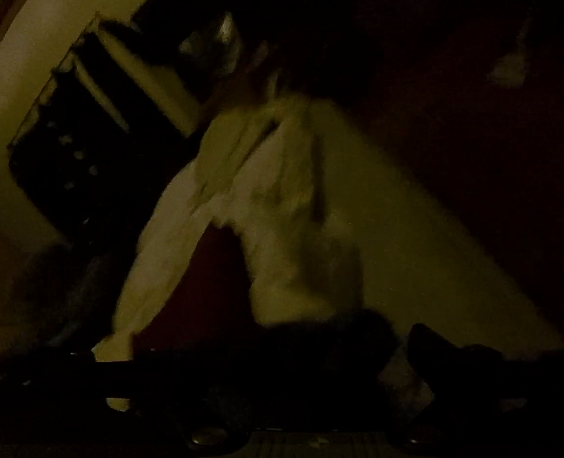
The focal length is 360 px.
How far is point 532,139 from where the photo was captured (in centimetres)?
90.3

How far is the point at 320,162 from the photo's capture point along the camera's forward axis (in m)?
0.685

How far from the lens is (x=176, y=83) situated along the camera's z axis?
1830 millimetres

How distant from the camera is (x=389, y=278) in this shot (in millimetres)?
419

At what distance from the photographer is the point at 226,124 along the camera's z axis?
33.76 inches

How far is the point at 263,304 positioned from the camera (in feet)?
1.200

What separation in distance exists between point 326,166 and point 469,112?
0.882m

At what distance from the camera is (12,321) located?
2.408 ft

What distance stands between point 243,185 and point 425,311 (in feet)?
1.388

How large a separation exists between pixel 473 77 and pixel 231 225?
4.514ft

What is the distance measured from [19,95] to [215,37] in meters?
1.504

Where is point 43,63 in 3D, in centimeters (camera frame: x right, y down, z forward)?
(-157.1, -108.1, 182.8)

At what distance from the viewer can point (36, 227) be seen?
2.329m

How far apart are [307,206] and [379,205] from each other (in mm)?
107

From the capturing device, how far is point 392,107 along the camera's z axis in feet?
5.223

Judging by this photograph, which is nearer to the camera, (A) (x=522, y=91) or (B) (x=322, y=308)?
(B) (x=322, y=308)

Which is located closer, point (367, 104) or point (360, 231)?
point (360, 231)

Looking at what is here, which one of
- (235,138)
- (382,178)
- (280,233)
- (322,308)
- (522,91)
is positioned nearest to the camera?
(322,308)

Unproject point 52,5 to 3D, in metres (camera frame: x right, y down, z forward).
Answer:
(-1.505, -1.434, 1.665)

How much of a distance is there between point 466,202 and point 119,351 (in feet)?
3.180

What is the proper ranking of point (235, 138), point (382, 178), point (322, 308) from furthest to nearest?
point (235, 138) > point (382, 178) > point (322, 308)

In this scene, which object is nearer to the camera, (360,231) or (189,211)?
(360,231)

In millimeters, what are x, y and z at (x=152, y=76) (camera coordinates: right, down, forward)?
(-695, -806, 1738)
